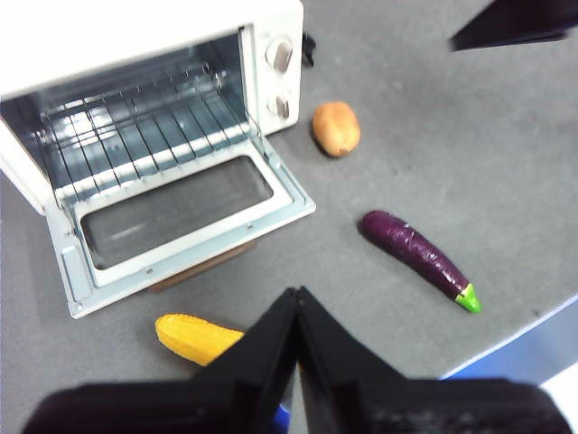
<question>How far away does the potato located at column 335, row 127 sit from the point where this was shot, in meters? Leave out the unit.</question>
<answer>0.567</answer>
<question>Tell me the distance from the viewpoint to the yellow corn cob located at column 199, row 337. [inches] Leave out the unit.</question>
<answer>16.5</answer>
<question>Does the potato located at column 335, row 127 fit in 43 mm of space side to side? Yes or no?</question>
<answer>No</answer>
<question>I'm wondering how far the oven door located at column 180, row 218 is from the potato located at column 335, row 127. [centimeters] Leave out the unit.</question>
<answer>24.5</answer>
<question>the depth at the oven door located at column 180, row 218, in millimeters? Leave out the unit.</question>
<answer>548</answer>
